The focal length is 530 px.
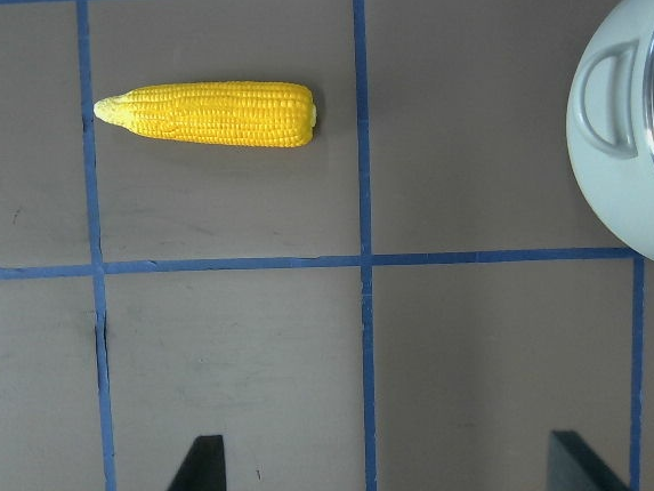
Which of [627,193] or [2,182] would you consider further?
[2,182]

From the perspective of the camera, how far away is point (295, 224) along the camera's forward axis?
468 mm

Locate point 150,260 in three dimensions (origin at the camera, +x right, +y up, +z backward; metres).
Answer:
(-0.158, -0.014, -0.476)

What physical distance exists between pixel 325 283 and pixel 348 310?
31mm

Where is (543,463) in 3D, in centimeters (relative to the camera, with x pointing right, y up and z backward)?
(19.7, -19.7, -47.0)

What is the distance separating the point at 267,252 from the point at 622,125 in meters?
0.291

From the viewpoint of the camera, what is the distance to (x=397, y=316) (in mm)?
468

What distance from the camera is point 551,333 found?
463 millimetres

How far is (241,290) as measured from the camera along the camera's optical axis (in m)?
0.473

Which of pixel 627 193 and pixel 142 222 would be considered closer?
pixel 627 193

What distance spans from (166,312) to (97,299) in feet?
0.205

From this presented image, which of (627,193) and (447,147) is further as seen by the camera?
(447,147)

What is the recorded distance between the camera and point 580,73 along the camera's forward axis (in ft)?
1.081

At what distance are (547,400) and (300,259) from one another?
0.835 ft

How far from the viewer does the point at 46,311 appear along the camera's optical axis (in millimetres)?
482

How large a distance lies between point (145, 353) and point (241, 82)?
0.253 meters

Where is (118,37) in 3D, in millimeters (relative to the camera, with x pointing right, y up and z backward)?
(-181, 181, -466)

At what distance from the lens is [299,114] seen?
418 millimetres

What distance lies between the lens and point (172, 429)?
0.484 m

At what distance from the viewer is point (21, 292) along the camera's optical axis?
1.582ft

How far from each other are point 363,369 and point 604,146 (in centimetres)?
26.6
